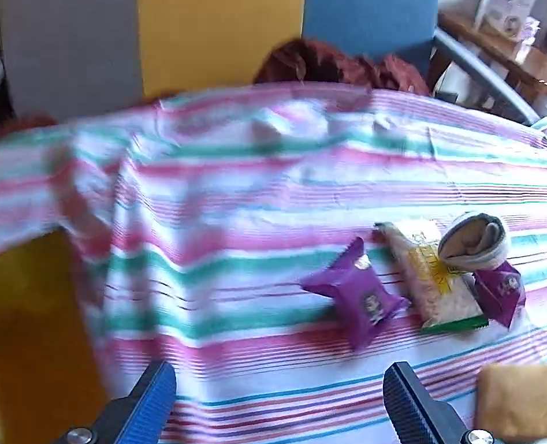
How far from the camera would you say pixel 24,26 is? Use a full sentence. Pixel 24,26 is at a depth of 61.0 cm.
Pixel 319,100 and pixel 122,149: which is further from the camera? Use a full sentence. Between pixel 319,100 and pixel 122,149, the more distant from the lens is pixel 319,100.
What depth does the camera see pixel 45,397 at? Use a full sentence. The image puts pixel 45,397 at a depth of 18.0 cm.
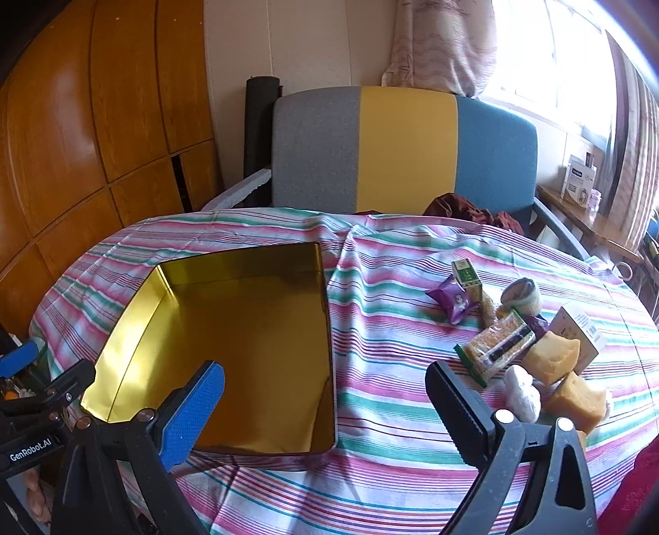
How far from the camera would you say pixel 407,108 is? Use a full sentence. Pixel 407,108 is at a depth of 73.6 cm.
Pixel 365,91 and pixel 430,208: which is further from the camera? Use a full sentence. Between pixel 365,91 and pixel 430,208, the more distant from the lens is pixel 365,91.
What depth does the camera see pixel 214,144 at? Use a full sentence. The image puts pixel 214,144 at a depth of 122.0 cm.
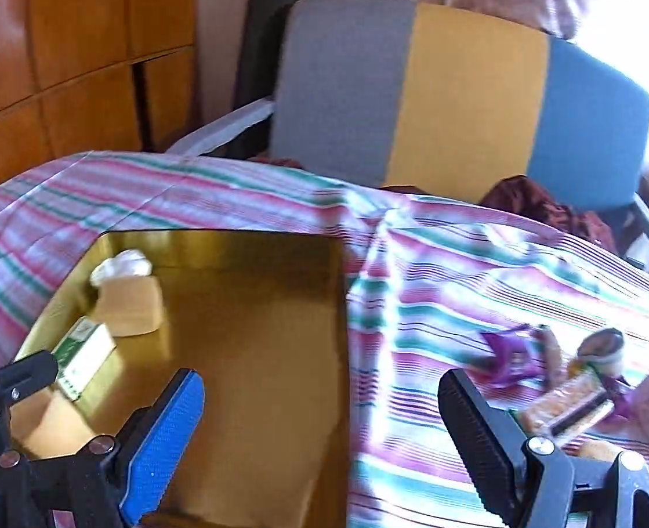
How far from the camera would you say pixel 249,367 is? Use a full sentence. Pixel 249,367 is at a depth of 29.2 cm.
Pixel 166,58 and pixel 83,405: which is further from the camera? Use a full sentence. Between pixel 166,58 and pixel 83,405, the more distant from the lens is pixel 166,58.
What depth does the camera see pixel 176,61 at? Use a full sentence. The image puts pixel 176,61 at a depth of 112.6 cm.
